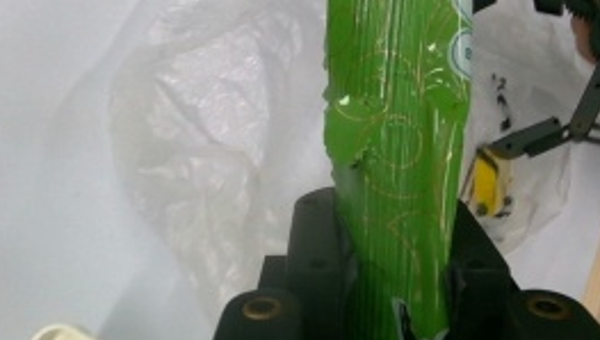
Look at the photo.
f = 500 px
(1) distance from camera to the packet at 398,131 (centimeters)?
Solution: roughly 8.5 cm
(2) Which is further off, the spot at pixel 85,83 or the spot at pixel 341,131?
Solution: the spot at pixel 85,83
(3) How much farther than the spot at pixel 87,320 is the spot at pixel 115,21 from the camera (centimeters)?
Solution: roughly 4.8 cm
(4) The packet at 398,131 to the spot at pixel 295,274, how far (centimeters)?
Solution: roughly 3.0 cm
